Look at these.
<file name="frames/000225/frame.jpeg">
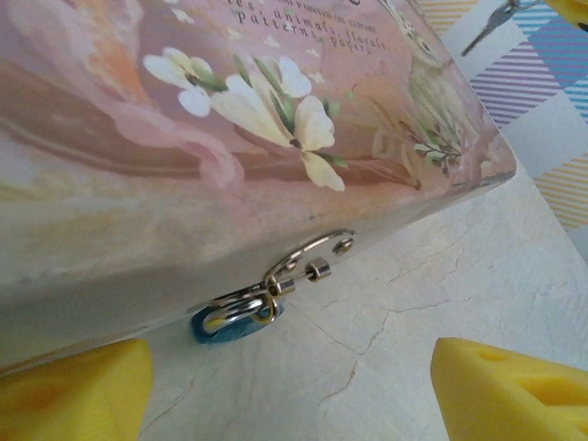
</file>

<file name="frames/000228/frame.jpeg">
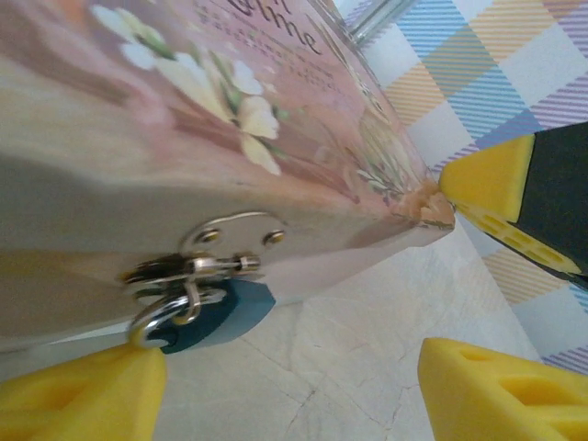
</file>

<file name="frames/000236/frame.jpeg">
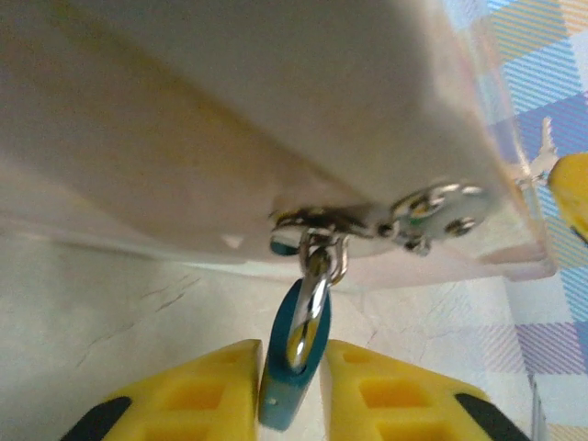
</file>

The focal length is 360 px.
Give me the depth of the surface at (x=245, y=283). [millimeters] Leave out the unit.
125
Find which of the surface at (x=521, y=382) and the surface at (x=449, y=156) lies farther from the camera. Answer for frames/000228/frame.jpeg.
surface at (x=449, y=156)
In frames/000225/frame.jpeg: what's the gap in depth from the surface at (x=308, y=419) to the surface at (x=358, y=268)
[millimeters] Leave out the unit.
55
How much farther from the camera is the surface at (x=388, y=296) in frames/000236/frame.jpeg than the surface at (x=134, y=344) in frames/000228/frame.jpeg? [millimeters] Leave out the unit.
138
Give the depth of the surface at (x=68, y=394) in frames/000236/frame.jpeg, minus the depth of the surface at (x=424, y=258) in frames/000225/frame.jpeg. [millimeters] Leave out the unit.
-156
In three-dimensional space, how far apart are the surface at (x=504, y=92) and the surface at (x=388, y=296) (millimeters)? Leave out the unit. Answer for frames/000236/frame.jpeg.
553
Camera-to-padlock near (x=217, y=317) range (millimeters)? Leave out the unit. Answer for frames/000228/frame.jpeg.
81
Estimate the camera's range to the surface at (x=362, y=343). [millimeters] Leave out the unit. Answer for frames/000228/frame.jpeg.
211
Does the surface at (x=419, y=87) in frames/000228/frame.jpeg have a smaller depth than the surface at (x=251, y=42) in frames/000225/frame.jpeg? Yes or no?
No
